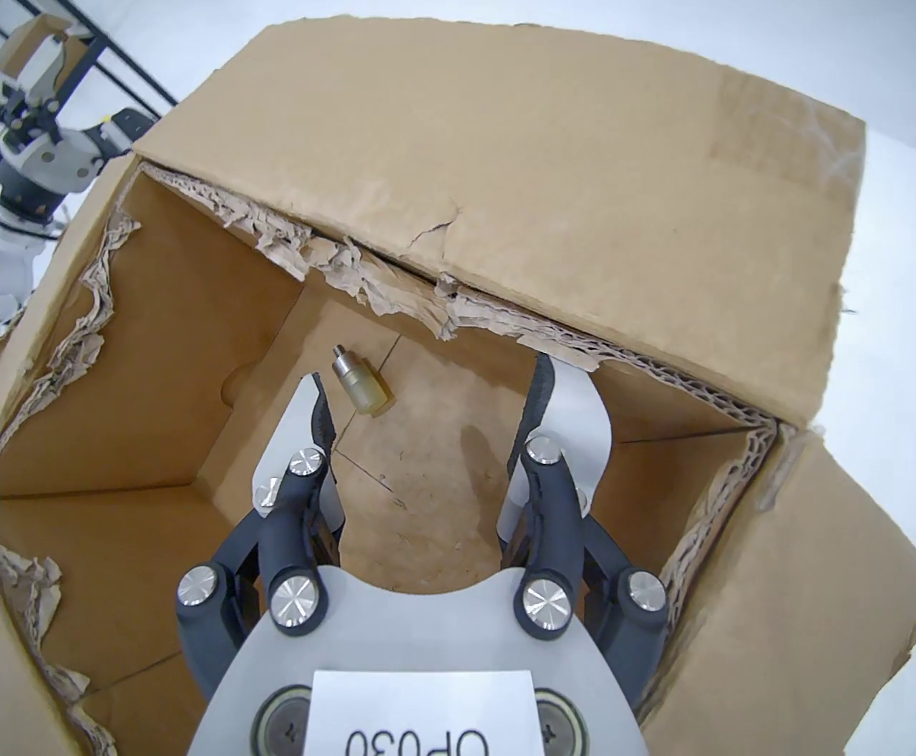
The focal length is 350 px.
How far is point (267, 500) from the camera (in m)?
0.08
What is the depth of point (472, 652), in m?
0.05
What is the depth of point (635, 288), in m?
0.09
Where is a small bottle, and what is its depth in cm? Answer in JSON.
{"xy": [361, 387], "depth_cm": 26.0}
